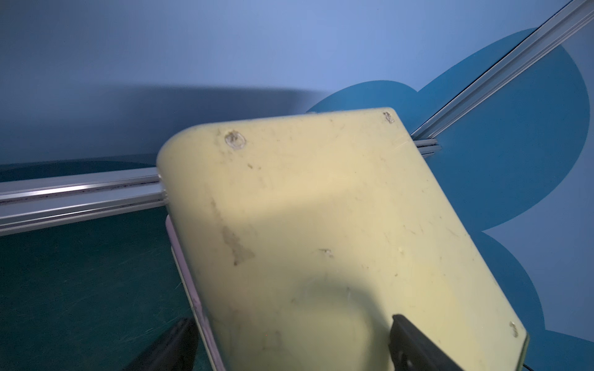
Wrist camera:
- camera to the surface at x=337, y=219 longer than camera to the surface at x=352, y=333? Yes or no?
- yes
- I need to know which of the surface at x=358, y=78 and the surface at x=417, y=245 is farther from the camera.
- the surface at x=358, y=78
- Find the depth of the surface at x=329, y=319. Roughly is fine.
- 8cm
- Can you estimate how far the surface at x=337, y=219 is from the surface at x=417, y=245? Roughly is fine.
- 6cm
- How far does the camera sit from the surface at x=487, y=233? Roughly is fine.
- 51cm
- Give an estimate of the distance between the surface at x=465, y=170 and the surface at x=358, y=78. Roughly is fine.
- 42cm
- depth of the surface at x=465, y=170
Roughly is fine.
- 52cm
